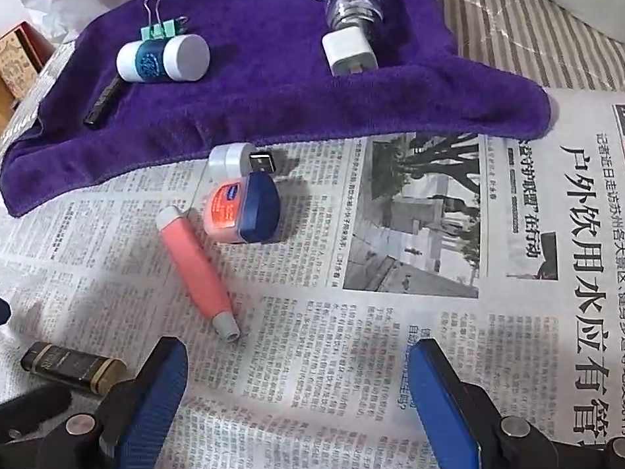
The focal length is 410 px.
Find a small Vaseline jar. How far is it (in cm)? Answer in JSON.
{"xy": [241, 208], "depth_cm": 19.2}
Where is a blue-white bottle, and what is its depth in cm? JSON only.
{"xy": [162, 58], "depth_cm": 26.0}
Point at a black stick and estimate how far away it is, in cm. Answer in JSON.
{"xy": [101, 102], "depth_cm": 29.9}
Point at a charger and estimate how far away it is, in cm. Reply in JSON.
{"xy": [347, 53], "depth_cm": 20.5}
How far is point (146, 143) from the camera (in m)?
0.238
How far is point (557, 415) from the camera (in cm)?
12.2
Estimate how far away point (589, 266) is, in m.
0.144
